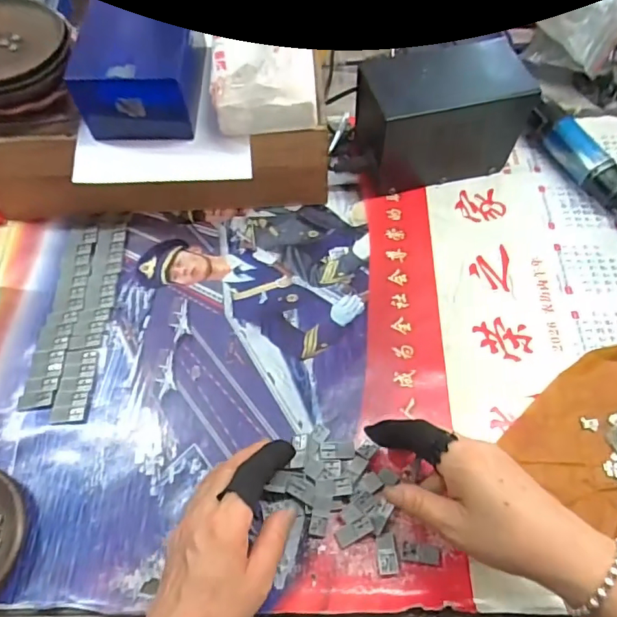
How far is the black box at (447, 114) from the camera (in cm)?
53.6
